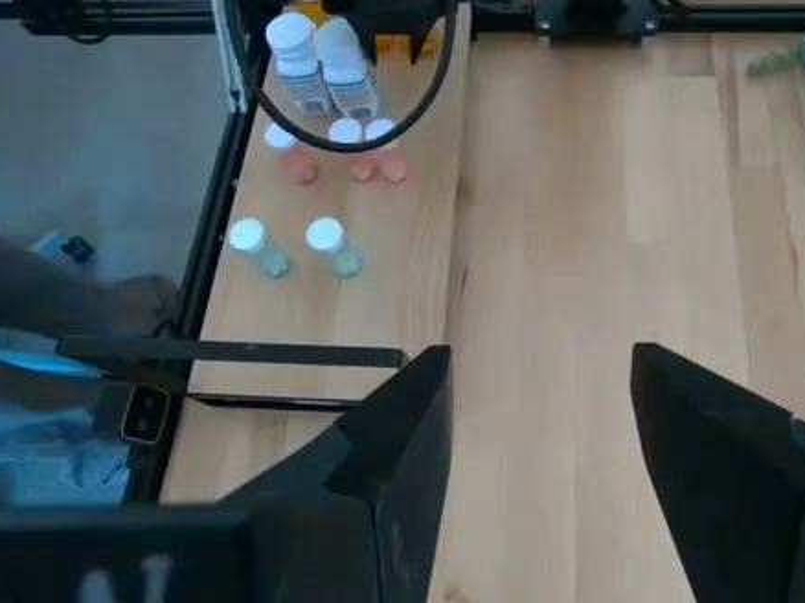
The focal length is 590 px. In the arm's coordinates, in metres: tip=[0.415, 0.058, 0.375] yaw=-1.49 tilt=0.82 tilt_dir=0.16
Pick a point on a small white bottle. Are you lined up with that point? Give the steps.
Small white bottle: at (337, 41)
Where the gripper would land, going straight down: (550, 512)
Error right in the picture ≈ -0.159 m
Error up in the picture ≈ 0.345 m
Picture right, in the arm's axes = (cos(yaw), sin(yaw)) = (cos(-1.49), sin(-1.49)) = (0.081, -0.997)
Picture up, in the arm's axes = (-sin(yaw), cos(yaw)) = (0.997, 0.081)
Move = error right × picture right + error up × picture up = -0.159 × (0.081, -0.997) + 0.345 × (0.997, 0.081) = (0.331, 0.186) m
New position = tip + move = (0.415, 0.058) + (0.331, 0.186) = (0.746, 0.244) m
Distance to move = √(0.331² + 0.186²) = 0.380 m
Lined up (within 0.02 m)? 0.380 ≥ 0.02, so no
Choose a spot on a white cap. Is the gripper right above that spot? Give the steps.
White cap: at (324, 232)
Where the gripper would land, going straight down: (550, 512)
Error right in the picture ≈ -0.158 m
Error up in the picture ≈ 0.183 m
Picture right, in the arm's axes = (cos(yaw), sin(yaw)) = (cos(-1.49), sin(-1.49)) = (0.081, -0.997)
Picture up, in the arm's axes = (-sin(yaw), cos(yaw)) = (0.997, 0.081)
Move = error right × picture right + error up × picture up = -0.158 × (0.081, -0.997) + 0.183 × (0.997, 0.081) = (0.170, 0.172) m
New position = tip + move = (0.415, 0.058) + (0.170, 0.172) = (0.585, 0.230) m
Distance to move = √(0.170² + 0.172²) = 0.242 m
Lined up (within 0.02 m)? 0.242 ≥ 0.02, so no
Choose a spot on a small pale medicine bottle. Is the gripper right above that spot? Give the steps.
Small pale medicine bottle: at (250, 243)
Where the gripper would land, going straight down: (550, 512)
Error right in the picture ≈ -0.213 m
Error up in the picture ≈ 0.177 m
Picture right, in the arm's axes = (cos(yaw), sin(yaw)) = (cos(-1.49), sin(-1.49)) = (0.081, -0.997)
Picture up, in the arm's axes = (-sin(yaw), cos(yaw)) = (0.997, 0.081)
Move = error right × picture right + error up × picture up = -0.213 × (0.081, -0.997) + 0.177 × (0.997, 0.081) = (0.159, 0.227) m
New position = tip + move = (0.415, 0.058) + (0.159, 0.227) = (0.574, 0.285) m
Distance to move = √(0.159² + 0.227²) = 0.277 m
Lined up (within 0.02 m)? 0.277 ≥ 0.02, so no
